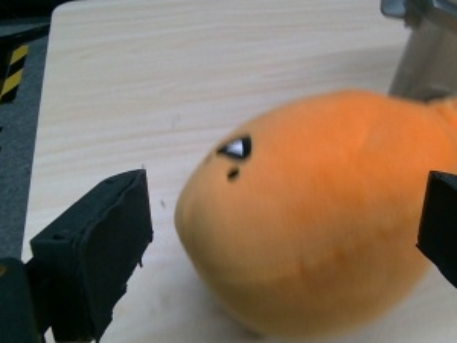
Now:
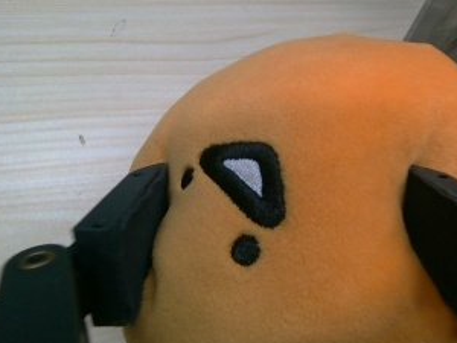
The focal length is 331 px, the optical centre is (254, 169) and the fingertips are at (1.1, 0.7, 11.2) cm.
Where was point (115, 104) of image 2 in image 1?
[182, 177]
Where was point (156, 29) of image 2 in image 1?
[202, 119]
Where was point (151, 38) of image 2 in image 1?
[199, 126]
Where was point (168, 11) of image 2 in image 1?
[208, 104]
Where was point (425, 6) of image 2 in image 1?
[397, 72]
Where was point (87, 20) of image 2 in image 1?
[153, 118]
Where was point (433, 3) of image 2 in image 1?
[402, 70]
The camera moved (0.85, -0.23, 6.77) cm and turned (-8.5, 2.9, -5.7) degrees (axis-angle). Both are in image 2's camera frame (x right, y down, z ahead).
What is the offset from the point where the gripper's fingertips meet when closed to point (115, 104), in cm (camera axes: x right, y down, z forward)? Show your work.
Same point in image 1: (182, 177)
Lens distortion: small
Corrected for the turn = (182, 177) rotated by (8.5, -2.9, 5.7) degrees = (166, 119)
Disparity in x = 166 − 115 = 51 px
Pixels from centre = 166 − 254 = -88 px
Depth = (focal length × move right − pixels from centre × move ahead) ÷ disparity = (331 × 0.85 − (-88) × 6.77) ÷ 51 = (281.35 − (-595.76)) ÷ 51 = 877.11 ÷ 51 = 17.2 cm
Right of the camera = (x − centre x) × depth ÷ focal length = (115 − 254) × 17.2 ÷ 331 = -7.2 cm
Down from the camera = (y − centre y) × depth ÷ focal length = (104 − 169) × 17.2 ÷ 331 = -3.4 cm
From the fingertips = (right, down, depth) − fingertips = (-7.2, -3.4, 17.2) − (1.1, 0.7, 11.2) = (-8.3, -4.1, 6.0) cm
Between the fingers? no
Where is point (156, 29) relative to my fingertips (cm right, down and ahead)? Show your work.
Same point in image 1: (202, 119)
Lens distortion: small
Corrected for the turn = (202, 119) rotated by (8.5, -2.9, 5.7) degrees = (190, 61)
Disparity in x = 190 − 156 = 34 px
Pixels from centre = 190 − 254 = -64 px
Depth = (focal length × move right − pixels from centre × move ahead) ÷ disparity = (331 × 0.85 − (-64) × 6.77) ÷ 34 = (281.35 − (-433.28)) ÷ 34 = 714.63 ÷ 34 = 21.0 cm
Right of the camera = (x − centre x) × depth ÷ focal length = (156 − 254) × 21.0 ÷ 331 = -6.2 cm
Down from the camera = (y − centre y) × depth ÷ focal length = (29 − 169) × 21.0 ÷ 331 = -8.9 cm
From the fingertips = (right, down, depth) − fingertips = (-6.2, -8.9, 21.0) − (1.1, 0.7, 11.2) = (-7.3, -9.6, 9.8) cm
Between the fingers? no
